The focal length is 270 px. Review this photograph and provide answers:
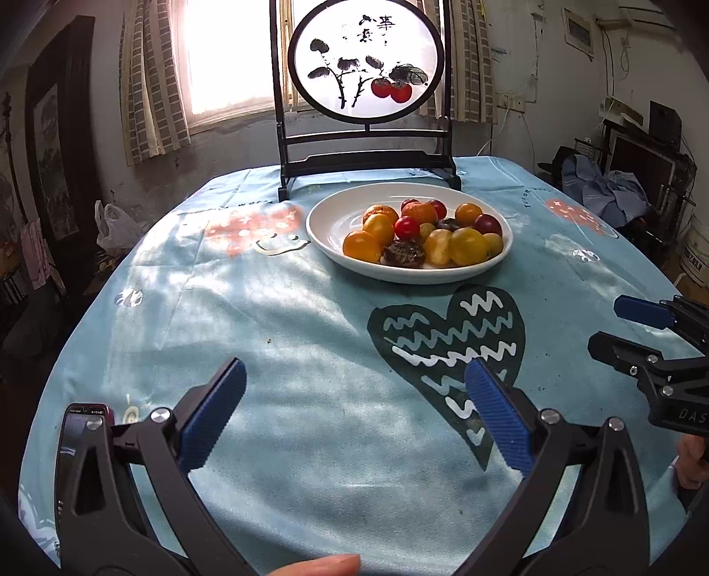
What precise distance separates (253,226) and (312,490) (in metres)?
0.35

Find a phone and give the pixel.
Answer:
[72, 434]

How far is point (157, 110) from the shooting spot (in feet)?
2.42

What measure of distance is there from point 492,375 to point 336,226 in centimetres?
29.8

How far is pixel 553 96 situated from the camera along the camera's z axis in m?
0.89

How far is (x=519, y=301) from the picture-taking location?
0.24 meters

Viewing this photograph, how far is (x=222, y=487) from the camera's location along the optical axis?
11.8cm

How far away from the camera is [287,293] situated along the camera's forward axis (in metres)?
0.26

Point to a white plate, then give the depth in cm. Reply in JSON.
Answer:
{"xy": [328, 221], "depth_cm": 35.5}

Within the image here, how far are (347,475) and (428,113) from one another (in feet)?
3.75

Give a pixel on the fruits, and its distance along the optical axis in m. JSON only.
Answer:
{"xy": [425, 234], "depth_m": 0.297}

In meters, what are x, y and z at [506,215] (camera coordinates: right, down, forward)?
(0.250, -0.108, 0.389)

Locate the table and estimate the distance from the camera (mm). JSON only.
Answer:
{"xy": [275, 319], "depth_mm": 237}

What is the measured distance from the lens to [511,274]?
0.28 metres

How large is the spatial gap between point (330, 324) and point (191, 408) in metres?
0.16

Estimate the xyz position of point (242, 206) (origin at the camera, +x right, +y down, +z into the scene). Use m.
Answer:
(-0.204, -0.136, 0.453)

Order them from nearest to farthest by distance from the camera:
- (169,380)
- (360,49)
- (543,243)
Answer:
(169,380) < (543,243) < (360,49)

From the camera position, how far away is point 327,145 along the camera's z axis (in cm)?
105.5

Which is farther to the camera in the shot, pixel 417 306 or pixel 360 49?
pixel 360 49

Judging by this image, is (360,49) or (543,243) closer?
(543,243)

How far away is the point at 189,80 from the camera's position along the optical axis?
78.1 centimetres
